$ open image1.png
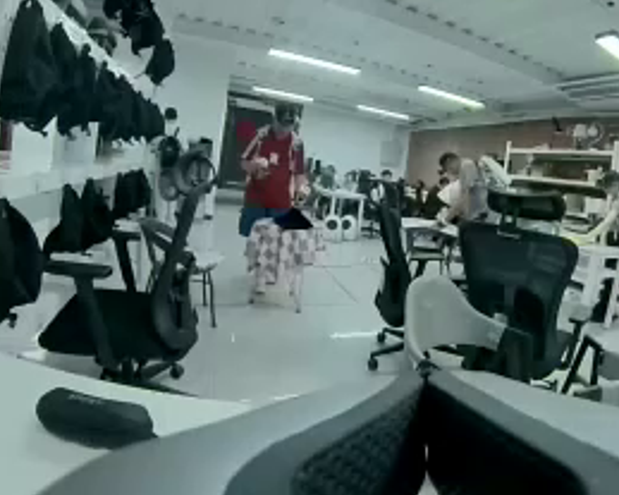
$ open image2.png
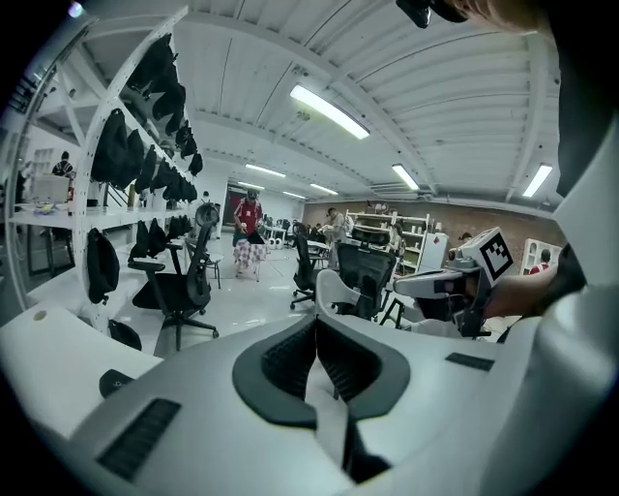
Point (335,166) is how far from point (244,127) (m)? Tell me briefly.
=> It's about 2.35 m.
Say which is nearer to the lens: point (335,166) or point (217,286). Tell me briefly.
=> It looks like point (217,286) is nearer.
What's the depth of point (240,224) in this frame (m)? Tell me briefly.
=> Looks like 2.45 m.
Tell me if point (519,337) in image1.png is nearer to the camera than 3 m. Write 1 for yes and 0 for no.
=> 1
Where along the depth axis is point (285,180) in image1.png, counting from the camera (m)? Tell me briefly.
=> Looks like 3.08 m.
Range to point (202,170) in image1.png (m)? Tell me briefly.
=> Looks like 1.45 m.
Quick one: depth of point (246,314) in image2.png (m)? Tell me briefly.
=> The depth is 1.51 m.
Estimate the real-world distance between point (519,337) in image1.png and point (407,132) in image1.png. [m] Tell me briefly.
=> The distance is about 4.60 m.
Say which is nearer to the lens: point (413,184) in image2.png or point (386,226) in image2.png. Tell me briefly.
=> Point (413,184) in image2.png is closer.
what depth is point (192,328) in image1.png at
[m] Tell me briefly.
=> I'd estimate 1.50 m.
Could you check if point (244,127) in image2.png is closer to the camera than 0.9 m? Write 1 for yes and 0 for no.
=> 0
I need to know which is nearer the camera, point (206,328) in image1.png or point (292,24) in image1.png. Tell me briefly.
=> Point (206,328) in image1.png is the nearer one.
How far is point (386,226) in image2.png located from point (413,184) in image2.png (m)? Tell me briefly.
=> It's about 1.61 m.
